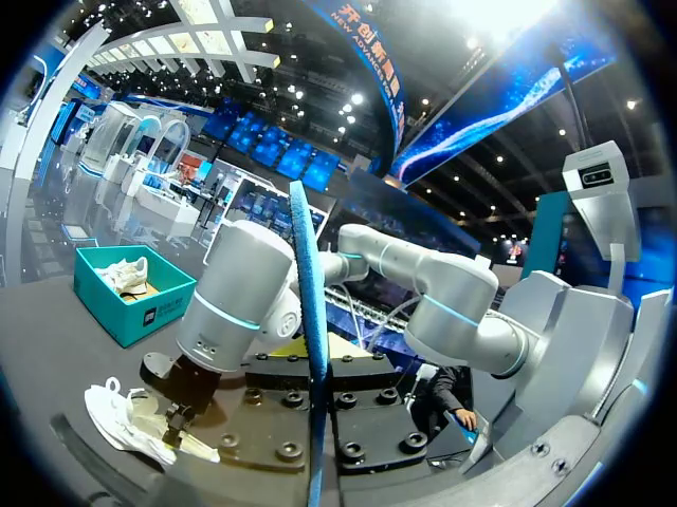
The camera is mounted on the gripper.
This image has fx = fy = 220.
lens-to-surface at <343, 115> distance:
5.15 m
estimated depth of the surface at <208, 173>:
5.81 m
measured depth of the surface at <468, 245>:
2.56 m
